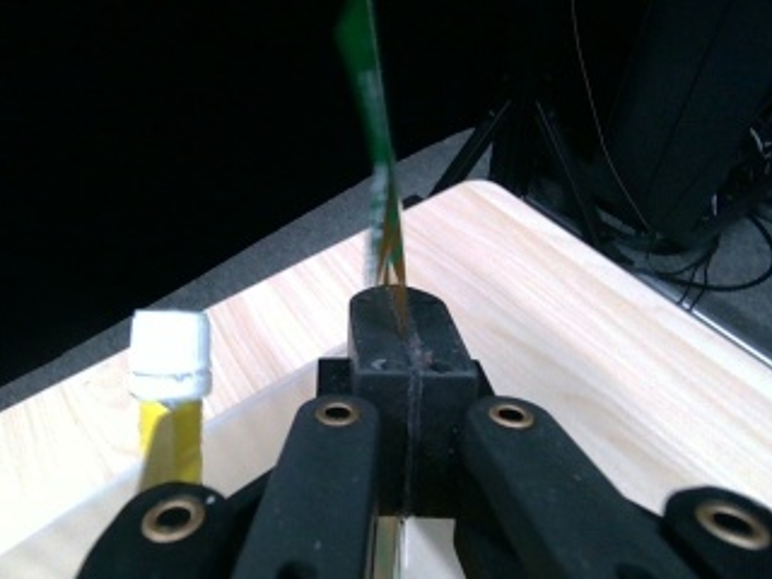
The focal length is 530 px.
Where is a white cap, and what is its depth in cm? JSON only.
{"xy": [167, 355], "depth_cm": 12.8}
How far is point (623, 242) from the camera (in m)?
1.34
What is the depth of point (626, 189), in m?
1.24
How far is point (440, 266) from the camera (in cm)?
40.8
